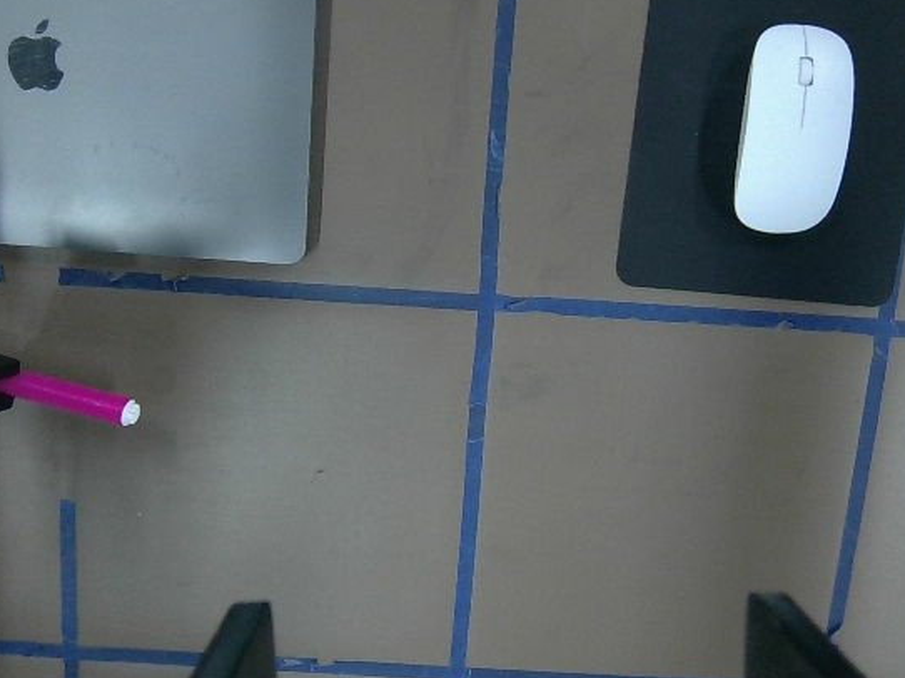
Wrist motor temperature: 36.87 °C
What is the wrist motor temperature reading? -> 36.87 °C
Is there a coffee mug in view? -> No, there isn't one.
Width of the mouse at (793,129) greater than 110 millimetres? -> No
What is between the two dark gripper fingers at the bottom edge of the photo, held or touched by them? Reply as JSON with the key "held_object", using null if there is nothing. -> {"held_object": null}
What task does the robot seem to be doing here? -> Unclear from this photo
